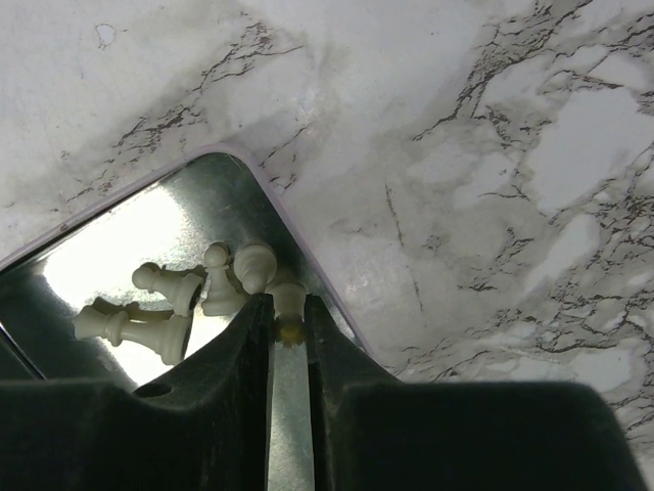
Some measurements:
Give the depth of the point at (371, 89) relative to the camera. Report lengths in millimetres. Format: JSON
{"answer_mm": 162}
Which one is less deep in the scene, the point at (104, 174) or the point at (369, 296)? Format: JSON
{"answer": "point at (104, 174)"}
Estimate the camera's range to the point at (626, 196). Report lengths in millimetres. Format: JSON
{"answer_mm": 189}
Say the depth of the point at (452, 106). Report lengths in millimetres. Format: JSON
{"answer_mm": 168}
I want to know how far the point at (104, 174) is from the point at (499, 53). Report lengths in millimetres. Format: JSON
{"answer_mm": 150}
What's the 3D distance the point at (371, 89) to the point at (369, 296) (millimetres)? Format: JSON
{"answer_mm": 79}
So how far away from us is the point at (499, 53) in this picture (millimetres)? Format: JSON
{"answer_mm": 166}
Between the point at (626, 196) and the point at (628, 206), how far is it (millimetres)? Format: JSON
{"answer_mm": 4}
